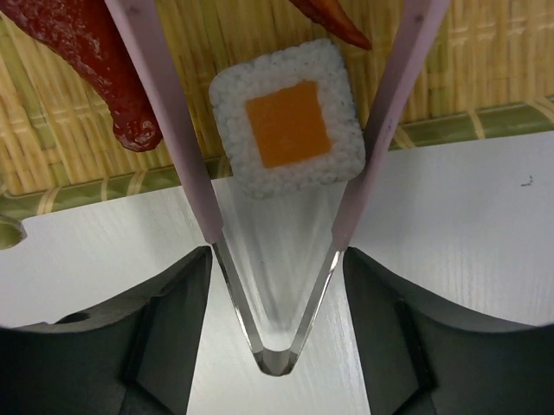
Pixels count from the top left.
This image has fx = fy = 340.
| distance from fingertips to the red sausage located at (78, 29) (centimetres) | 10.5 |
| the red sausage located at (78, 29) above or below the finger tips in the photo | above |
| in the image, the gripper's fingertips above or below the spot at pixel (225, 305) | above |
